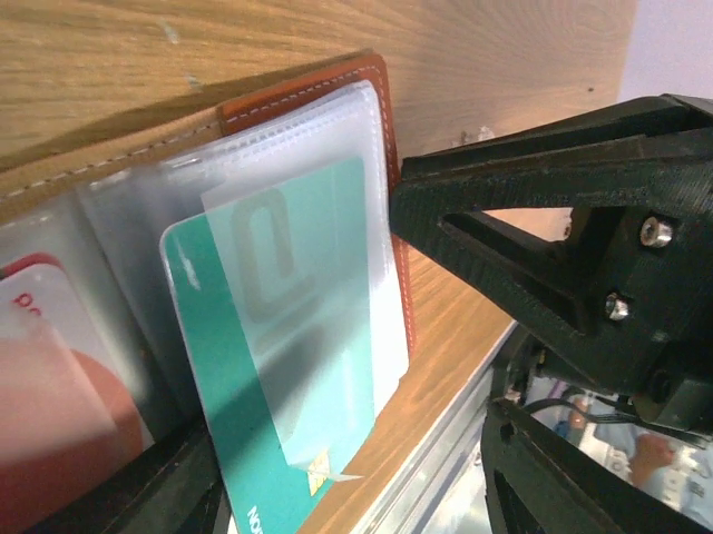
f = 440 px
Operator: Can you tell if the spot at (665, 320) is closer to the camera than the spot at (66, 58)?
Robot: No
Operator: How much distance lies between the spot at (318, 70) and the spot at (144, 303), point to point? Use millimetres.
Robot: Looks like 63 mm.
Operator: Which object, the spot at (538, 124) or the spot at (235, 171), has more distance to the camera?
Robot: The spot at (538, 124) is further away.
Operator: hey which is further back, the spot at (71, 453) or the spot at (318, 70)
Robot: That's the spot at (318, 70).
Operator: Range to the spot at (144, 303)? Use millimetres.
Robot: I'd say 75 mm.
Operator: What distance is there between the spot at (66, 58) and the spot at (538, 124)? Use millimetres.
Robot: 251 mm or so.
